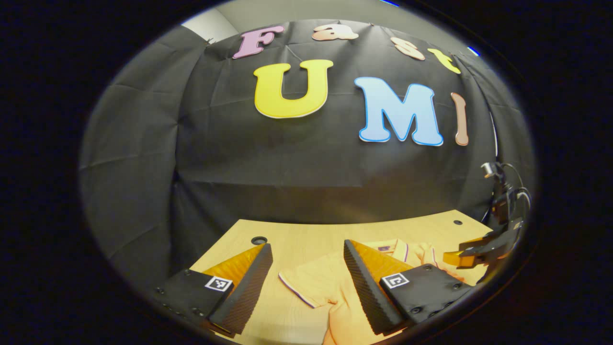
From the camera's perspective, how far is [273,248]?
43.9 centimetres

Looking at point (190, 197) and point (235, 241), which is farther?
point (190, 197)

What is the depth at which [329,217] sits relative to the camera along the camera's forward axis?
599mm

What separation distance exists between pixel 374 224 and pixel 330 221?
19.2cm

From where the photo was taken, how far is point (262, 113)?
22.62 inches

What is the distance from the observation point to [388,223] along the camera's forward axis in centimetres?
57.0

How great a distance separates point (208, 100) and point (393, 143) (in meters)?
0.91

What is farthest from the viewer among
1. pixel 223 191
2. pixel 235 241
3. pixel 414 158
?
pixel 223 191

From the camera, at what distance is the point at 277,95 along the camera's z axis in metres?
0.57

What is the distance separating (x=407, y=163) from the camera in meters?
0.53

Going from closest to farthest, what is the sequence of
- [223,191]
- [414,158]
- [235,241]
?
[235,241] < [414,158] < [223,191]

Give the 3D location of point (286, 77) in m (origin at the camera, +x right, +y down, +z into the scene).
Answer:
(-0.093, -0.516, 0.562)

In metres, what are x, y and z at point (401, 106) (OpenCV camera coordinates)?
(0.403, -0.342, 0.495)

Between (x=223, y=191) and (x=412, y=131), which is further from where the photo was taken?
(x=223, y=191)

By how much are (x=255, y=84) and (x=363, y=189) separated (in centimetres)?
72.0

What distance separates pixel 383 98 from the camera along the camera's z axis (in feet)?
1.65

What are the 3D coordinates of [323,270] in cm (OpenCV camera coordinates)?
(4.6, 27.9, 33.0)

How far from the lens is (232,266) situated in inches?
3.49

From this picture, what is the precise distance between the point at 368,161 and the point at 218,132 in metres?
0.67

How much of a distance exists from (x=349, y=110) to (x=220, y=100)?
2.009 feet

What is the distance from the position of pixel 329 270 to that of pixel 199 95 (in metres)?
1.07

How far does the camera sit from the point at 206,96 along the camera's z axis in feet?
1.91
